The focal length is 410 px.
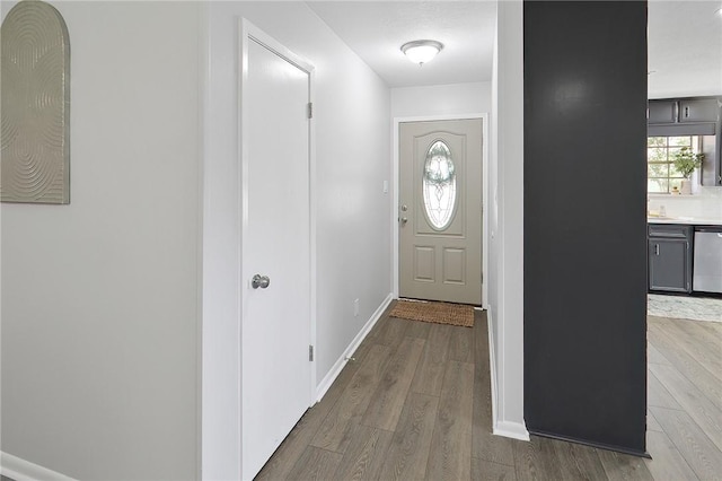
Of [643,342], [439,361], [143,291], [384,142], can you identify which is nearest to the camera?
[143,291]

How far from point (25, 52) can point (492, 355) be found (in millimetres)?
3258

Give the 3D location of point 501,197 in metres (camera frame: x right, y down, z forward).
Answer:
(0.74, -0.23, 2.14)

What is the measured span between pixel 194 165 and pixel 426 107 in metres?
3.59

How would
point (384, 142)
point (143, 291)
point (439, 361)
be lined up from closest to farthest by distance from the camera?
point (143, 291) → point (439, 361) → point (384, 142)

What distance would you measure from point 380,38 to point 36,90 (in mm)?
2191

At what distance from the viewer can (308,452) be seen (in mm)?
2008

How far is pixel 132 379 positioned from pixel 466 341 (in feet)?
8.62

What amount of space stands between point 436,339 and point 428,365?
1.81ft

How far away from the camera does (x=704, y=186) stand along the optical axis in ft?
16.9

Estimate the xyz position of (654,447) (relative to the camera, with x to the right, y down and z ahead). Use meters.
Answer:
(1.46, 1.03, 2.03)

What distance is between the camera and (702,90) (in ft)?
15.5

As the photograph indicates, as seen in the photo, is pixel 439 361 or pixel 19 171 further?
pixel 439 361

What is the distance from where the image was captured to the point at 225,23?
155 cm

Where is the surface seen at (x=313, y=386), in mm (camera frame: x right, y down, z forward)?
(-288, 878, 2447)

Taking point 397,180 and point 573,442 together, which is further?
point 397,180

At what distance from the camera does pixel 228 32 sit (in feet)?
5.17

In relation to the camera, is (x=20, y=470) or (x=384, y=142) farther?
(x=384, y=142)

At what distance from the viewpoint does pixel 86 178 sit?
1643 millimetres

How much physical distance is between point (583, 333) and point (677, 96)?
4.53 meters

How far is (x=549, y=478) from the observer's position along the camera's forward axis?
1825 millimetres

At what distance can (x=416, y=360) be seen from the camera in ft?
10.2

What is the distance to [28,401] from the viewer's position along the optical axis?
5.98 ft
